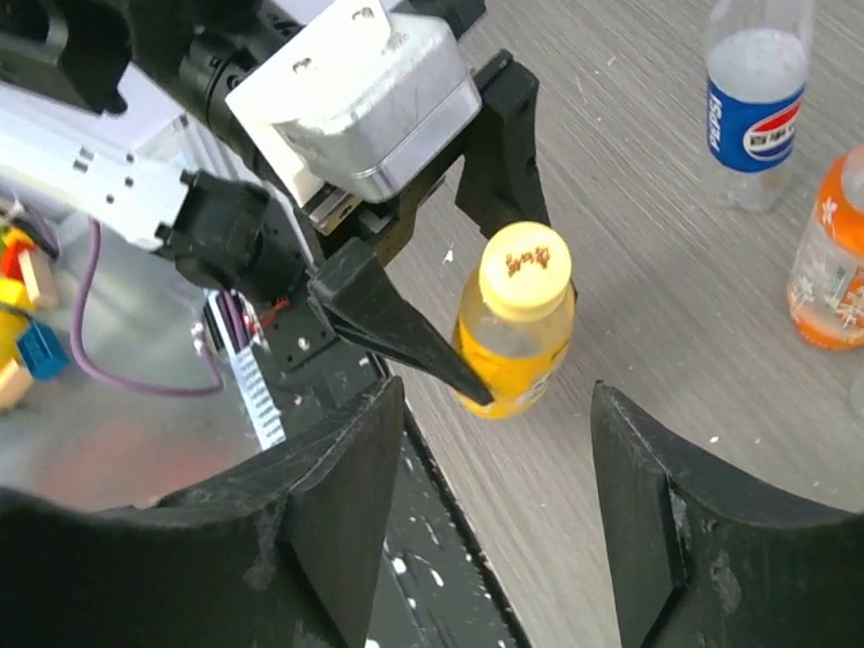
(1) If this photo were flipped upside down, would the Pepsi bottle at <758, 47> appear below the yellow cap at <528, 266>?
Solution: yes
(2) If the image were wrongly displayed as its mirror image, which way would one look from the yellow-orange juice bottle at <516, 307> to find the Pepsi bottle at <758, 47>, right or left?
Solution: left
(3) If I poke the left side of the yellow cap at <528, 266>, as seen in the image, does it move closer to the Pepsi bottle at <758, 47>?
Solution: yes
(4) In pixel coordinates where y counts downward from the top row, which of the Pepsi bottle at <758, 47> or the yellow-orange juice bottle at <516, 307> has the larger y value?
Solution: the yellow-orange juice bottle
